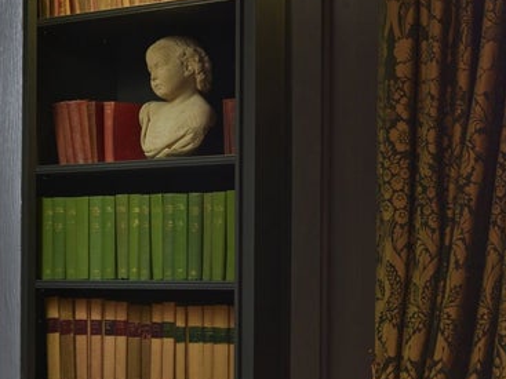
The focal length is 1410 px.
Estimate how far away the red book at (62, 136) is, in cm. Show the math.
Edge pixels: (61, 101), (64, 165)
Actual size ≈ 21.3 cm
Size in pixels = √((64 − 61)² + (165 − 101)²) = 64 px
Distance = focal length × actual size ÷ size in pixels = 1410 × 21.3 ÷ 64 = 469.3 cm
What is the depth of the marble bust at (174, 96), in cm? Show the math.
Edge pixels: (176, 36), (176, 156)
Actual size ≈ 38.1 cm
Size in pixels = 156 − 36 = 120 px
Distance = focal length × actual size ÷ size in pixels = 1410 × 38.1 ÷ 120 = 447.7 cm
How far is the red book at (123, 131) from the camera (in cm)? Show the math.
Edge pixels: (121, 101), (121, 161)
Actual size ≈ 19.7 cm
Size in pixels = 161 − 101 = 60 px
Distance = focal length × actual size ÷ size in pixels = 1410 × 19.7 ÷ 60 = 462.9 cm
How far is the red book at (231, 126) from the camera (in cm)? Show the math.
Edge pixels: (229, 98), (231, 155)
Actual size ≈ 17.7 cm
Size in pixels = √((231 − 229)² + (155 − 98)²) = 57 px
Distance = focal length × actual size ÷ size in pixels = 1410 × 17.7 ÷ 57 = 437.8 cm
